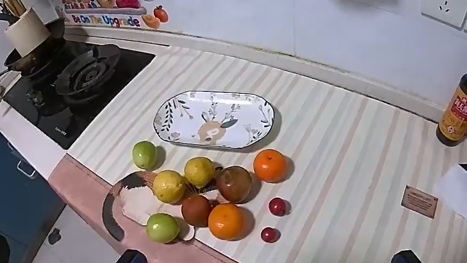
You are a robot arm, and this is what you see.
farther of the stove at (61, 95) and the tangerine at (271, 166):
The stove
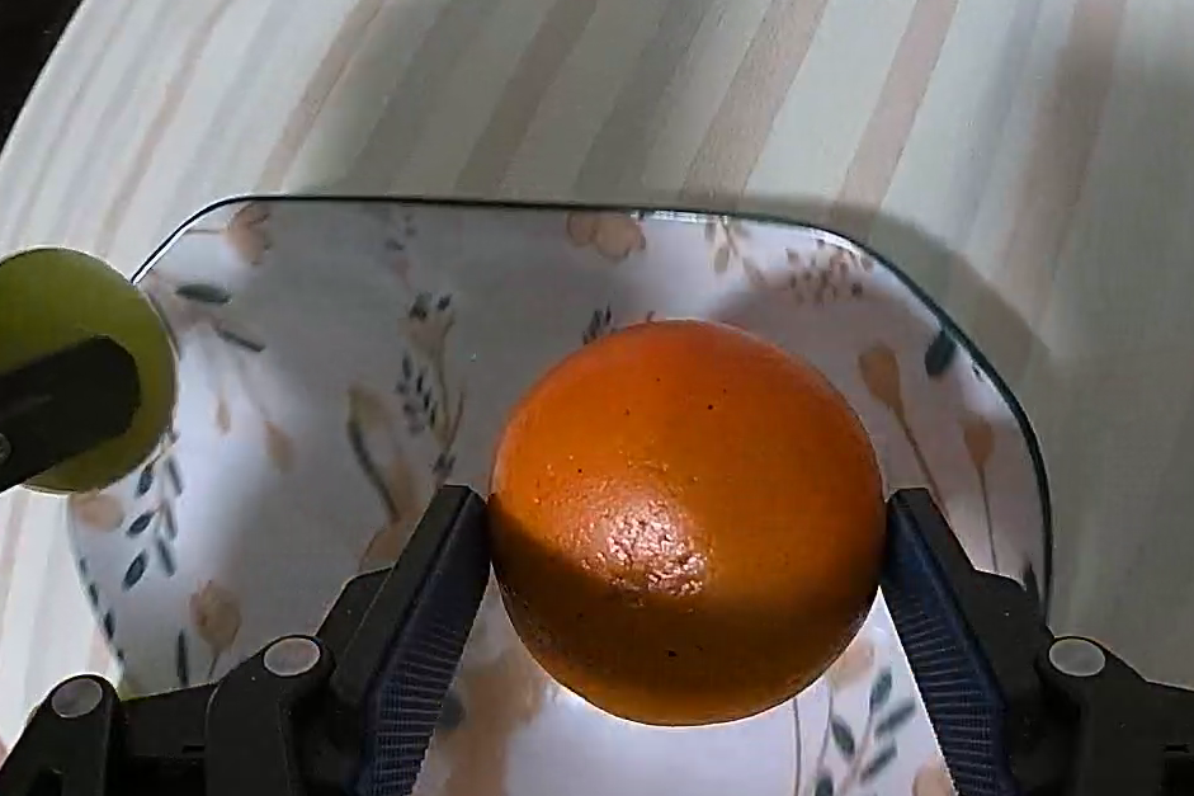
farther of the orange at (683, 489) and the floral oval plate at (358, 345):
The floral oval plate
